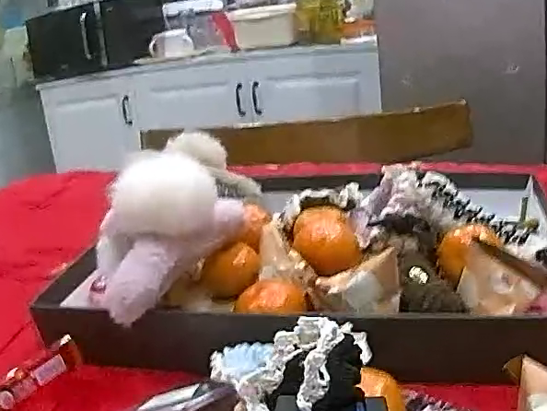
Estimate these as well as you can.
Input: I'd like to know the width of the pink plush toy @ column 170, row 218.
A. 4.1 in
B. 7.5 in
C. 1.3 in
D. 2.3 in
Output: D. 2.3 in
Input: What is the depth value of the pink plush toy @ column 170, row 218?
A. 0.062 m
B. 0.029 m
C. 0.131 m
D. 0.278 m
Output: D. 0.278 m
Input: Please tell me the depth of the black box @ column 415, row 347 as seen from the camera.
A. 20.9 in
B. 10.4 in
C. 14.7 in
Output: B. 10.4 in
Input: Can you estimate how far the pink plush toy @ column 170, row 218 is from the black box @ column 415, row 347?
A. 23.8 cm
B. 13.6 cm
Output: B. 13.6 cm
